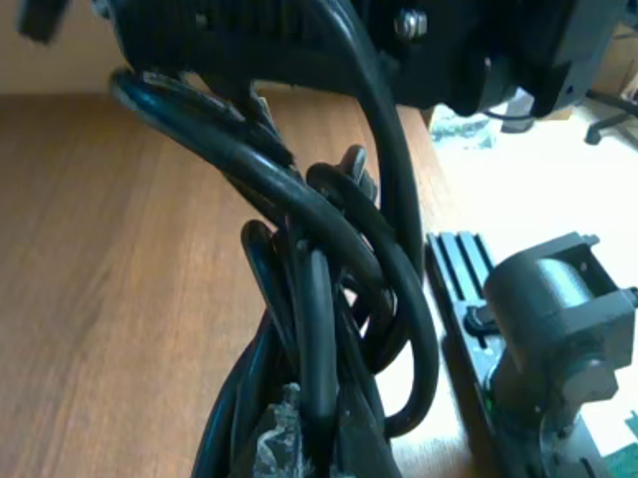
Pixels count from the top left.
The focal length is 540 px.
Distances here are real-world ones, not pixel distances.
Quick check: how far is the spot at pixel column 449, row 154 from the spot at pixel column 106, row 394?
1907 millimetres
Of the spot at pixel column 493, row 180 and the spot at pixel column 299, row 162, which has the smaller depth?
The spot at pixel column 299, row 162
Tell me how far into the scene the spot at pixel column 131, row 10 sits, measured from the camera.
101 millimetres
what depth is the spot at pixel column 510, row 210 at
1905 millimetres
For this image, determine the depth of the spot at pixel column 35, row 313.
493 millimetres
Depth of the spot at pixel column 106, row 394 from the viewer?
435 millimetres
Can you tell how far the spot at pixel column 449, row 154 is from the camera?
2147 millimetres
